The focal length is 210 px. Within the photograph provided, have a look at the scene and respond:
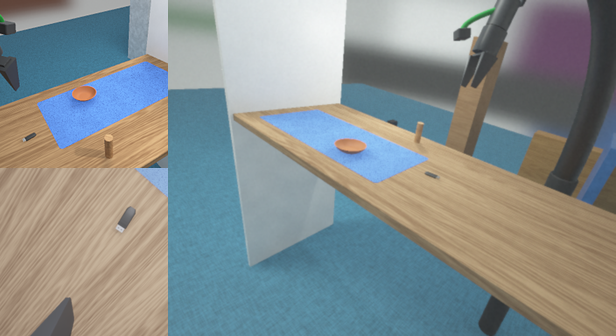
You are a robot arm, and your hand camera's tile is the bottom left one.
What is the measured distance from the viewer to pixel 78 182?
0.389 m

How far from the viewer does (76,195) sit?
39.4 centimetres

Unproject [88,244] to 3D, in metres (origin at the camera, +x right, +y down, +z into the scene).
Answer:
(0.010, -0.015, 0.400)

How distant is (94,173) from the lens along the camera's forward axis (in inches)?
14.83

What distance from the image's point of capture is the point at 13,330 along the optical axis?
0.485 m

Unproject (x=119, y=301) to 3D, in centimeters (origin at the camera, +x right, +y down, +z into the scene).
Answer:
(6.8, 9.7, 39.7)

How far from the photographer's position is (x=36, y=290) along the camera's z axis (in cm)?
45.1

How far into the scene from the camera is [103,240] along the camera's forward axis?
38.9cm

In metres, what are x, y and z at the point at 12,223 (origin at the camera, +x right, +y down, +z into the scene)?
(-0.137, -0.056, 0.444)

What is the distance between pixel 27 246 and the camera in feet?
1.451

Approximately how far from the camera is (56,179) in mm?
401

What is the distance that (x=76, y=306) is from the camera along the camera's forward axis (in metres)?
0.428
